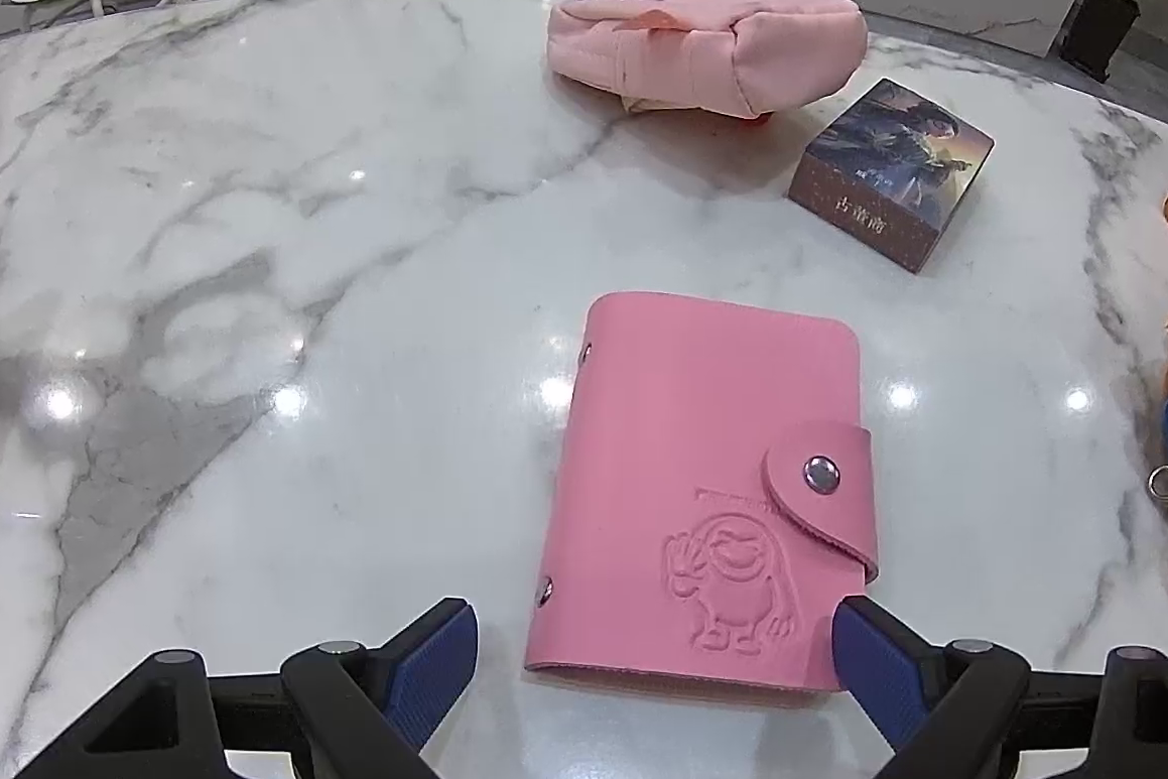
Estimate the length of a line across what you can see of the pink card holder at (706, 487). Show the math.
Real span ≈ 7.8 cm
Edges: (555, 474), (876, 527)
Span in the image = sqrt((876 - 555)^2 + (527 - 474)^2) = 325 px
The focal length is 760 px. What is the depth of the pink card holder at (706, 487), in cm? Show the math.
Depth = focal length * real span / span in the image = 760 * 7.8 / 325 = 18.2 cm
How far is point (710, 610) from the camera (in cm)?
15.8
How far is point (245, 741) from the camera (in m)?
0.086
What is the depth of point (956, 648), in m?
0.106
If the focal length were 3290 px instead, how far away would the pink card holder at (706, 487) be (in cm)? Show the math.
Depth = focal length * real span / span in the image = 3290 * 7.8 / 325 = 79.0 cm
